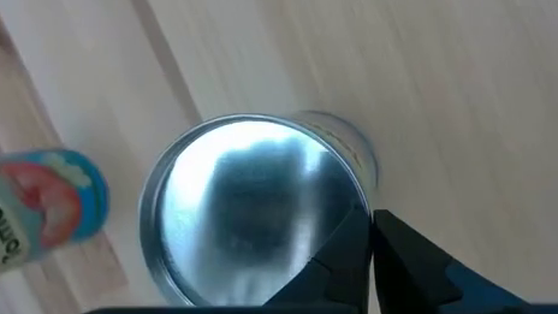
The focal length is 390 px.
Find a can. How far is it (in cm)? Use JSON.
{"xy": [25, 199], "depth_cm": 20.0}
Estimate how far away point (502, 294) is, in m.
0.06
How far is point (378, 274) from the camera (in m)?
0.10
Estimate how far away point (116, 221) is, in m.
0.26
